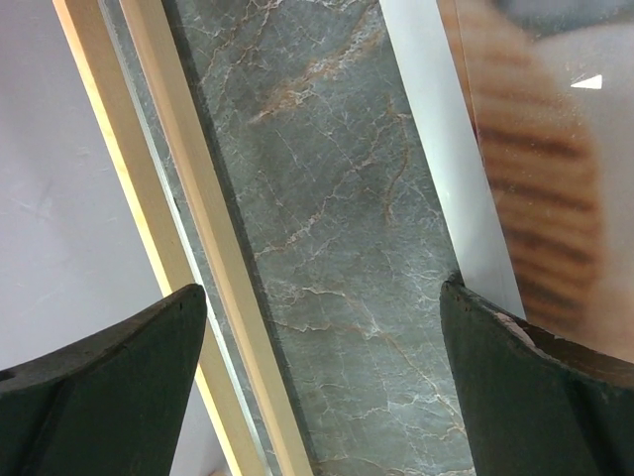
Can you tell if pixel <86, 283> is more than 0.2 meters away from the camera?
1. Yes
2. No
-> 1.
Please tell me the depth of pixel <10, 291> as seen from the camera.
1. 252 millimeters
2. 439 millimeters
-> 1.
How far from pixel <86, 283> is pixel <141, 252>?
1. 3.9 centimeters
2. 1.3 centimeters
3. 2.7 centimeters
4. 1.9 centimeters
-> 1.
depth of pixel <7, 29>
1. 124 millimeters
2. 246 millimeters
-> 2.
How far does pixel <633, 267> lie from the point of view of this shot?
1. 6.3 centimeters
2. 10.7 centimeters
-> 2.
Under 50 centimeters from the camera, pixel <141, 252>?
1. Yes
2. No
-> 1.
